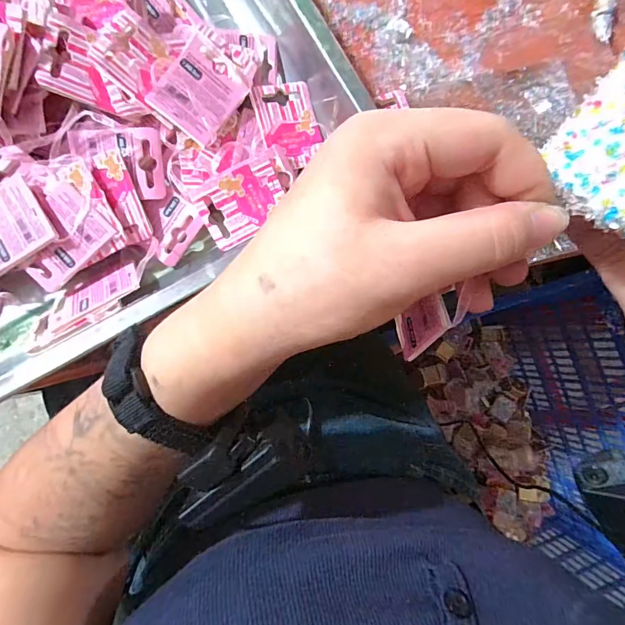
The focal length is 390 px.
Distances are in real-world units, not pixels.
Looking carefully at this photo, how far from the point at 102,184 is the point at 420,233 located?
226mm

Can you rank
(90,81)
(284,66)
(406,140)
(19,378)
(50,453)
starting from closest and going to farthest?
(406,140), (50,453), (19,378), (90,81), (284,66)

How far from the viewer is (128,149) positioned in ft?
0.829

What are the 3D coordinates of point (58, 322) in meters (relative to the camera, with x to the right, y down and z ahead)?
(-0.154, 0.006, 0.234)

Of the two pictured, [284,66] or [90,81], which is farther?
[284,66]

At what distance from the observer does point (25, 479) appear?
196 millimetres

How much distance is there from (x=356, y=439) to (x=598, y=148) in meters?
0.294

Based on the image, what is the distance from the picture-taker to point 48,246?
0.797 feet

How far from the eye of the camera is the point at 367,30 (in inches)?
12.35

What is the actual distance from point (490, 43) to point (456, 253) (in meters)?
0.313

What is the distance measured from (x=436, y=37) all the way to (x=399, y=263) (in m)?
0.308

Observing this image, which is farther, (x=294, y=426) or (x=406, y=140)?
(x=294, y=426)

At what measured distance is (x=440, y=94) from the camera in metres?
0.317

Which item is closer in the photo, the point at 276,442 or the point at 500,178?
the point at 500,178

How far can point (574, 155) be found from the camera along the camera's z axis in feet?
0.434

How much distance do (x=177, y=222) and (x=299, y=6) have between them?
166 mm

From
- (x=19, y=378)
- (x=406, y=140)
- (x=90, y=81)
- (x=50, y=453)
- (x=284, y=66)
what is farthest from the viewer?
(x=284, y=66)

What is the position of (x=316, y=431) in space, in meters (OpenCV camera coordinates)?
(0.003, 0.110, 0.357)

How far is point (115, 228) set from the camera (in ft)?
0.818

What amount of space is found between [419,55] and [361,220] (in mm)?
277

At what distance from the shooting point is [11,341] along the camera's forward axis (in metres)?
0.257

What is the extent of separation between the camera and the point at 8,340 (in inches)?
10.09

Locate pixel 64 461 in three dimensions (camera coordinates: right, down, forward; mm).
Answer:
(-120, 72, 187)
